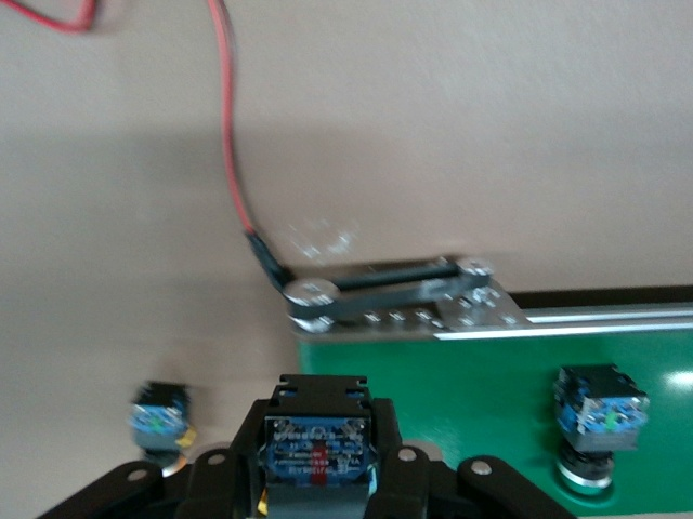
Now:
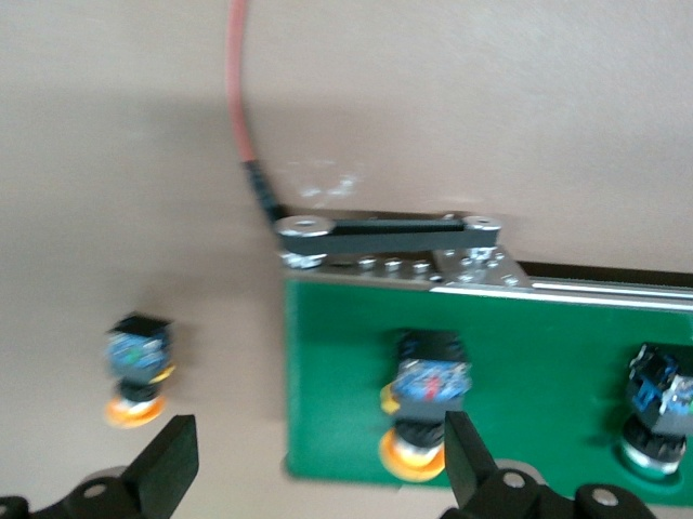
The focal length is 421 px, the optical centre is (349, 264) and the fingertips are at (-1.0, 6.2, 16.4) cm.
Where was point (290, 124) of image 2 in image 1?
[285, 192]
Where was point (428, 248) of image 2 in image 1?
[426, 297]
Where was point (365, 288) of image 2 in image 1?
[375, 343]
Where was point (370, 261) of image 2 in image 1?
[375, 314]
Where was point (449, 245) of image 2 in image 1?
[446, 292]
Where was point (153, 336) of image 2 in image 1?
[173, 404]
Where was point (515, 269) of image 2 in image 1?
[511, 306]
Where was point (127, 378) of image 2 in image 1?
[151, 447]
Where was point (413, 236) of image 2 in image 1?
[411, 287]
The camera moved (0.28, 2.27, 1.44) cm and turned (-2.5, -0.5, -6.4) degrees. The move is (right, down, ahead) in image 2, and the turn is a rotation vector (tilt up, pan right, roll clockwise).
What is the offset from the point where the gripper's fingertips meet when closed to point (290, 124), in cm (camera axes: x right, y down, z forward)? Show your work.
In image 1: (285, 192)
Lens distortion: small
With the camera's turn undone = (285, 192) rotated by (2.5, 0.5, 6.4) degrees = (298, 167)
Disparity in y = 167 − 124 = 43 px
Pixels from centre = 167 − 264 = -97 px
Depth = (focal length × move down − pixels from centre × move ahead) / disparity = (421 × 2.27 − (-97) × 1.44) / 43 = (955.67 − (-139.68)) / 43 = 1095.35 / 43 = 25.5 cm
Right of the camera = (x − centre x) × depth / focal length = (290 − 349) × 25.5 / 421 = -3.6 cm
Down from the camera = (y − centre y) × depth / focal length = (124 − 264) × 25.5 / 421 = -8.5 cm
From the fingertips = (right, down, depth) − fingertips = (-3.6, -8.5, 25.5) − (-1.0, 6.2, 16.4) = (-2.6, -14.7, 9.1) cm
Between the fingers? no
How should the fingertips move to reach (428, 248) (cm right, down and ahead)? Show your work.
In image 1: (426, 297)
Lens distortion: small
With the camera's turn undone = (426, 297) rotated by (2.5, 0.5, 6.4) degrees = (426, 287)
Disparity in y = 287 − 248 = 39 px
Pixels from centre = 287 − 264 = 23 px
Depth = (focal length × move down − pixels from centre × move ahead) / disparity = (421 × 2.27 − 23 × 1.44) / 39 = (955.67 − 33.12) / 39 = 922.55 / 39 = 23.7 cm
Right of the camera = (x − centre x) × depth / focal length = (428 − 349) × 23.7 / 421 = 4.4 cm
Down from the camera = (y − centre y) × depth / focal length = (248 − 264) × 23.7 / 421 = -0.9 cm
From the fingertips = (right, down, depth) − fingertips = (4.4, -0.9, 23.7) − (-1.0, 6.2, 16.4) = (5.4, -7.1, 7.3) cm
Between the fingers? no
